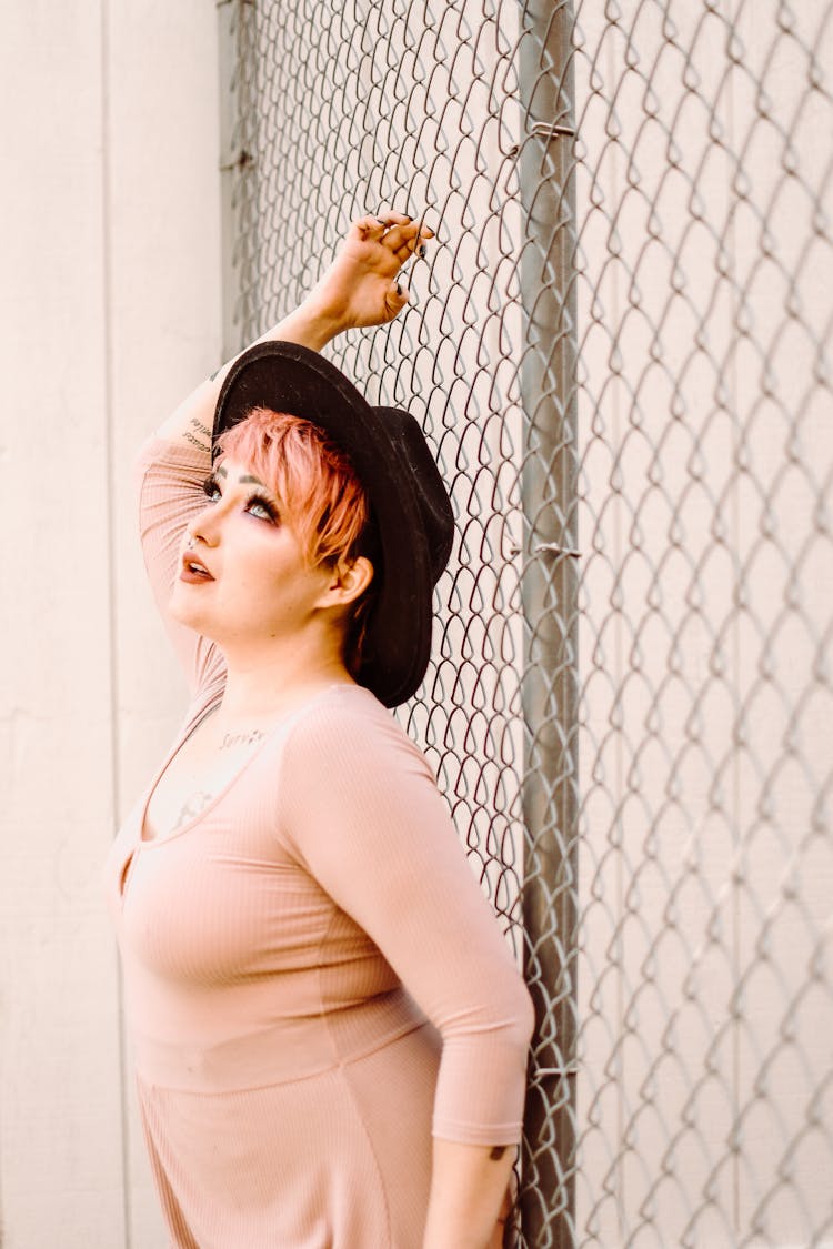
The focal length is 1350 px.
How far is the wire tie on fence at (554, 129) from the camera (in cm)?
151.2
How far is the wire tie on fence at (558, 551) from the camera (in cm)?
149.9
